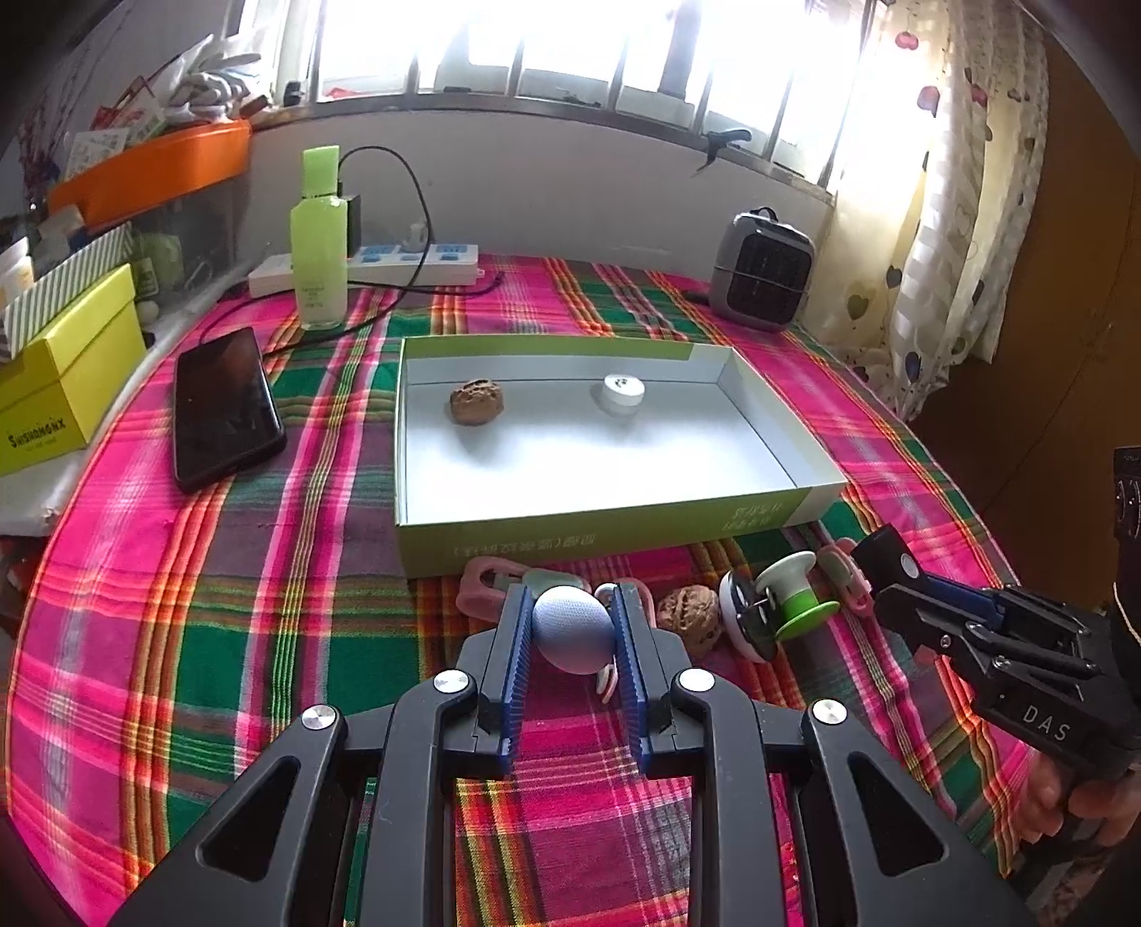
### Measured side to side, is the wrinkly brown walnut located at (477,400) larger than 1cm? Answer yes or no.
yes

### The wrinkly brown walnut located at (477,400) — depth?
around 23.0cm

